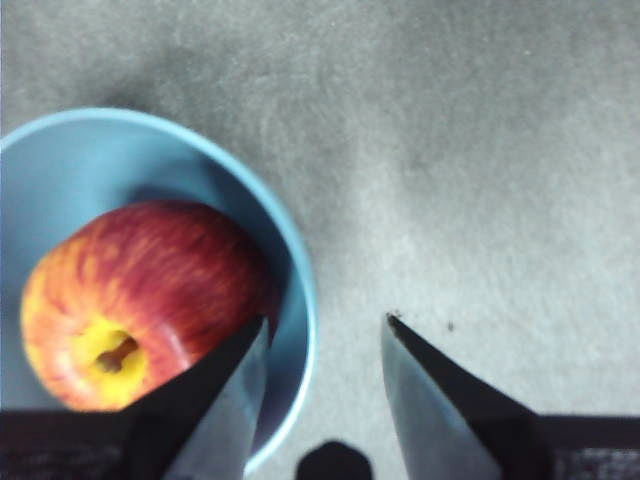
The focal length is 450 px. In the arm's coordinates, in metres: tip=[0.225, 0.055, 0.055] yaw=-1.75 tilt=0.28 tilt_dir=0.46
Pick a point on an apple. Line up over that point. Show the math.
Apple: at (140, 299)
Where the gripper would land: (327, 325)
Offset right in the image ≈ -0.047 m
Offset up in the image ≈ 0.012 m
Image right, in the arm's axes = (cos(yaw), sin(yaw)) = (cos(-1.75), sin(-1.75)) = (-0.178, -0.984)
Image up, in the arm's axes = (-sin(yaw), cos(yaw)) = (0.984, -0.178)
Move = offset right * image right + offset up * image up = -0.047 * (-0.178, -0.984) + 0.012 * (0.984, -0.178) = (0.020, 0.044) m
Target = tip + move = (0.225, 0.055) + (0.020, 0.044) = (0.245, 0.099) m
Length of the move = sqrt(0.020^2 + 0.044^2) = 0.048 m
Lined up before moving (within 0.02 m)? 0.048 >= 0.02, so no
